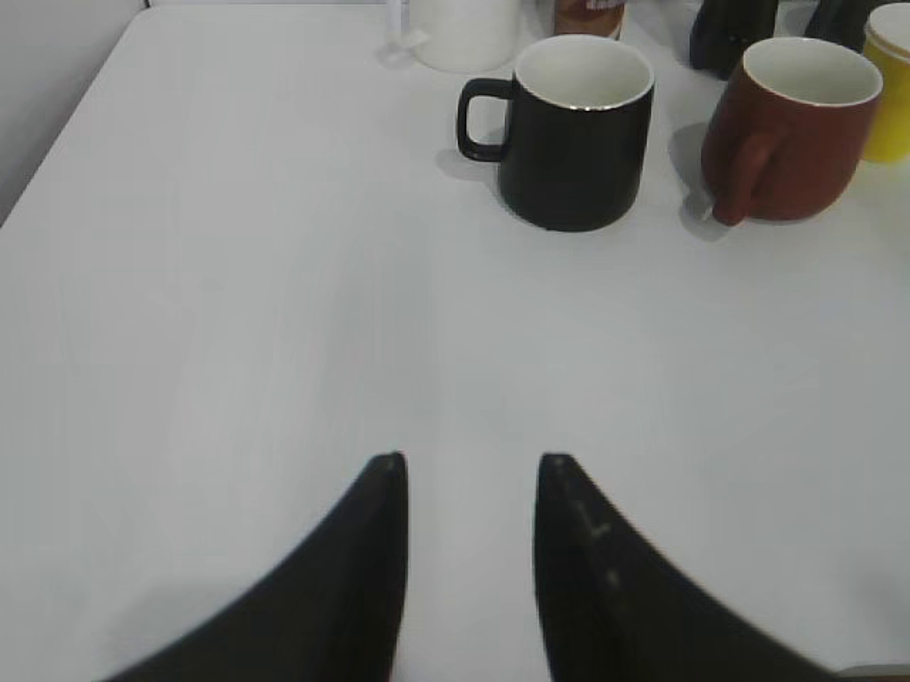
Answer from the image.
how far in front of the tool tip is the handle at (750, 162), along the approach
0.299 meters
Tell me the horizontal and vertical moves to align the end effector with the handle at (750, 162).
Right by 0.161 meters and up by 0.012 meters
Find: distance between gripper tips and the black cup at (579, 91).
0.376 meters
